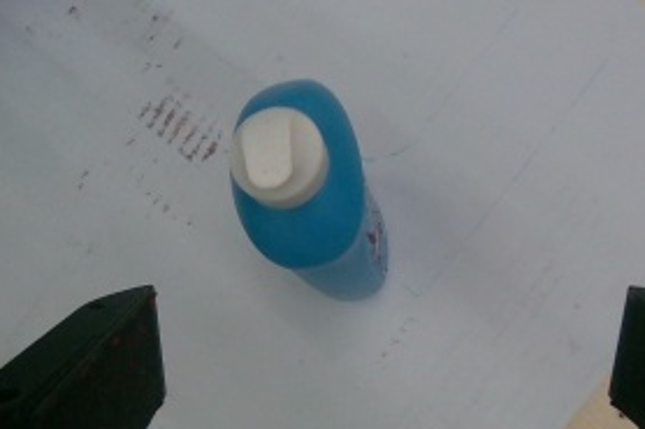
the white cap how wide 3.1 centimeters
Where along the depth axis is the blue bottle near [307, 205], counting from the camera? 17.8 centimeters
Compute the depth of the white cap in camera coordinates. 16.0 centimeters
